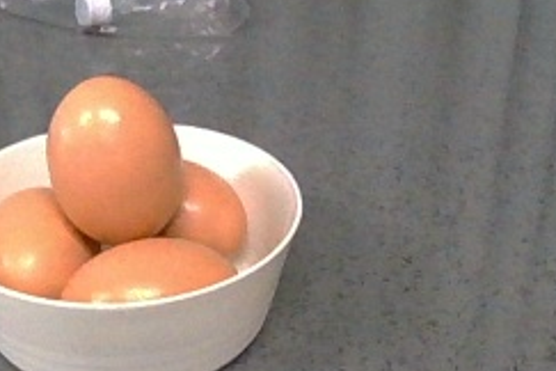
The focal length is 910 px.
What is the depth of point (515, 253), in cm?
36.4
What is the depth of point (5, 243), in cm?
29.4
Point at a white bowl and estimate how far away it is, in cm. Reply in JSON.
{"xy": [143, 346], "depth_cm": 26.6}
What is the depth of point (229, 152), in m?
0.34
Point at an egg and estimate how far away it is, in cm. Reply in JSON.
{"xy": [113, 152], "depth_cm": 27.8}
